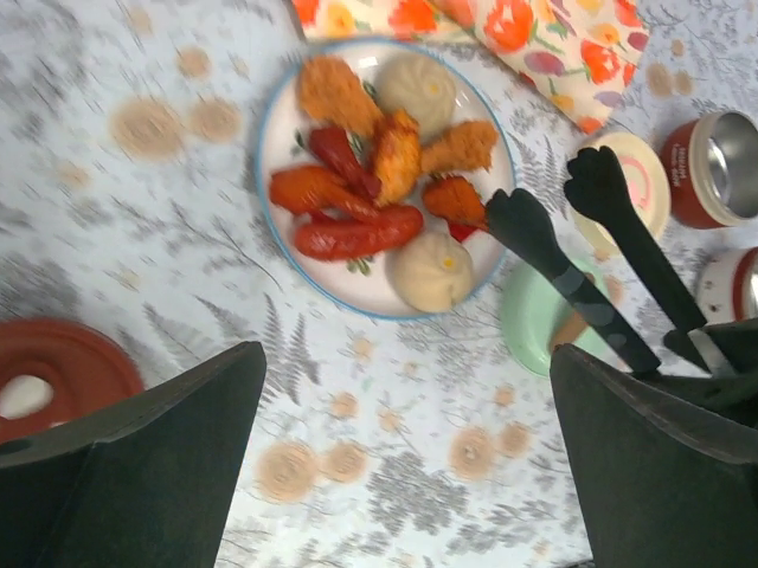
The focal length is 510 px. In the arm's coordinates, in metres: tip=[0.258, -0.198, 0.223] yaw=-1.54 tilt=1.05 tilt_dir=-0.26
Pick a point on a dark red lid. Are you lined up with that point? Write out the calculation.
Dark red lid: at (52, 349)
Spot straight below the gripper: (271, 347)
Error right in the image ≈ -0.121 m
Error up in the image ≈ -0.001 m
Image right, in the arm's axes = (cos(yaw), sin(yaw)) = (cos(-1.54), sin(-1.54)) = (0.031, -1.000)
Image up, in the arm's axes = (-sin(yaw), cos(yaw)) = (1.000, 0.031)
Move = error right · image right + error up · image up = -0.121 · (0.031, -1.000) + (-0.001) · (1.000, 0.031) = (-0.005, 0.121) m
Goal = tip + move = (0.258, -0.198) + (-0.005, 0.121) = (0.253, -0.077) m
Distance to move = √((-0.005)² + 0.121²) = 0.121 m
Lined up (within 0.02 m)? 0.121 ≥ 0.02, so no
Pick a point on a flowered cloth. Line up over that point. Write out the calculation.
Flowered cloth: at (569, 42)
Spot straight below the gripper: (271, 347)
Error right in the image ≈ 0.226 m
Error up in the image ≈ 0.253 m
Image right, in the arm's axes = (cos(yaw), sin(yaw)) = (cos(-1.54), sin(-1.54)) = (0.031, -1.000)
Image up, in the arm's axes = (-sin(yaw), cos(yaw)) = (1.000, 0.031)
Move = error right · image right + error up · image up = 0.226 · (0.031, -1.000) + 0.253 · (1.000, 0.031) = (0.260, -0.218) m
Goal = tip + move = (0.258, -0.198) + (0.260, -0.218) = (0.518, -0.416) m
Distance to move = √(0.260² + (-0.218)²) = 0.339 m
Lined up before moving (within 0.02 m)? 0.339 ≥ 0.02, so no
